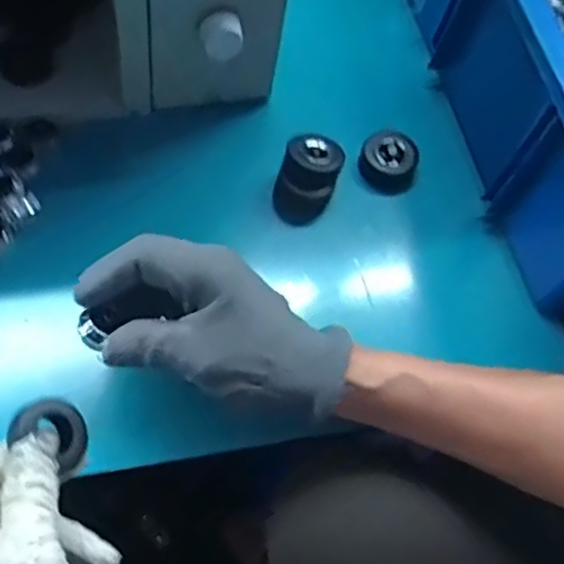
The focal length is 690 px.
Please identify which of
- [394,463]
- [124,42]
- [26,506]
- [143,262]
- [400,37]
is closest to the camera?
[26,506]

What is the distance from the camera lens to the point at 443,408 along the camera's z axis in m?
0.34

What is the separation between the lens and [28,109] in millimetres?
463

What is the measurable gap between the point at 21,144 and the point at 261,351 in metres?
0.24

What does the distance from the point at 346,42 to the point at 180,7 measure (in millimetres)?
206

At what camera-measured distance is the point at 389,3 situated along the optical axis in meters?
0.57

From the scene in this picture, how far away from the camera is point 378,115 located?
0.58m

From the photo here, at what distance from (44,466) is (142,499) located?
0.57 m

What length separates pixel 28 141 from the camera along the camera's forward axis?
44.9cm

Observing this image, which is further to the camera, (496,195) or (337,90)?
(337,90)

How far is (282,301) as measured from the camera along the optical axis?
355 millimetres

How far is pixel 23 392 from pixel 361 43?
15.22 inches

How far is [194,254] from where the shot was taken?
0.34 m

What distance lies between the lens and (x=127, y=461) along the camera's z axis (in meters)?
0.37

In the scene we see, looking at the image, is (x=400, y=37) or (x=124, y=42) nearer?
(x=124, y=42)

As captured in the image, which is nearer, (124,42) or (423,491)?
(423,491)

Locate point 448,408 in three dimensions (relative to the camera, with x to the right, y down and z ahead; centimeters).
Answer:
(7.9, 6.3, 34.5)

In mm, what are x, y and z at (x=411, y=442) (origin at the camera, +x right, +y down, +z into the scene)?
(67, 87, 372)

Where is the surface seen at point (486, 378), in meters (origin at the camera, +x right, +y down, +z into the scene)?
(0.099, 0.049, 0.354)

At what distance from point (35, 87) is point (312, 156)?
200 millimetres

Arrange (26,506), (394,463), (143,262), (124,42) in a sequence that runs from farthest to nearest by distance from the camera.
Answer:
(124,42) > (394,463) > (143,262) > (26,506)

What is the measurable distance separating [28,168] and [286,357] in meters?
0.24

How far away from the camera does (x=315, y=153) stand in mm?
456
